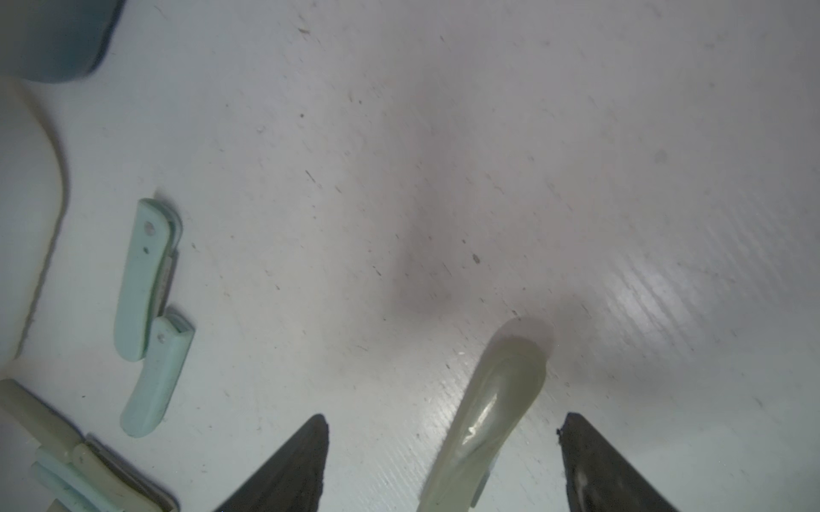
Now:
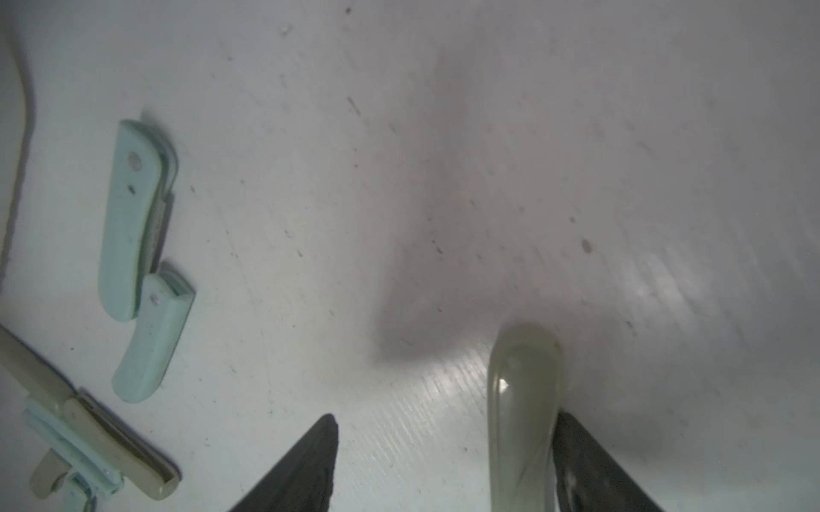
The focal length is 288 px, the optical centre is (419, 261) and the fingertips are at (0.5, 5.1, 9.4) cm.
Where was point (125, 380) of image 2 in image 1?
[132, 416]
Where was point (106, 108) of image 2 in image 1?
[128, 189]
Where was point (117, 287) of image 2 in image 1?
[129, 331]
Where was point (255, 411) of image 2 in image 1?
[246, 430]
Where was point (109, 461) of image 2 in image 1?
[112, 502]
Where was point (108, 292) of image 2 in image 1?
[121, 336]
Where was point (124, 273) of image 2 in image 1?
[135, 319]
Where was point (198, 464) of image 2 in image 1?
[195, 493]
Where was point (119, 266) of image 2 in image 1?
[132, 314]
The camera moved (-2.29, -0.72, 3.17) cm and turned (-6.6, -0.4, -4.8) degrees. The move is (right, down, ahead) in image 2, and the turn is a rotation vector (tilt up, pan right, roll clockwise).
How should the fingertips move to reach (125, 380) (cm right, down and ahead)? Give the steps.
In image 1: (132, 416)
Lens distortion: small, but non-square pixels can throw off triangulation
Depth ≈ 15.6 cm
Right of the camera ≈ -16.0 cm
Down from the camera ≈ 6.0 cm
Offset = (right, down, depth) - fingertips = (-16.0, 6.0, 15.6) - (0.5, 5.1, 9.4) = (-16.5, 0.9, 6.2) cm
Between the fingers? no
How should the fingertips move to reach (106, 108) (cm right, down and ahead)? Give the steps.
In image 1: (128, 189)
Lens distortion: small
Without the rotation = (128, 189) rotated by (6.6, 0.4, 4.8) degrees = (129, 128)
Shift in x = 129 - 106 = 23 px
Pixels from centre = 129 - 419 = -290 px
Depth = (focal length × move right - pixels from centre × move ahead) / shift = (288 × (-2.29) - (-290) × 3.17) / 23 = (-659.52 - (-919.3)) / 23 = 259.78 / 23 = 11.3 cm
Right of the camera ≈ -12.3 cm
Down from the camera ≈ -5.6 cm
Offset = (right, down, depth) - fingertips = (-12.3, -5.6, 11.3) - (0.5, 5.1, 9.4) = (-12.8, -10.7, 1.9) cm
Between the fingers? no
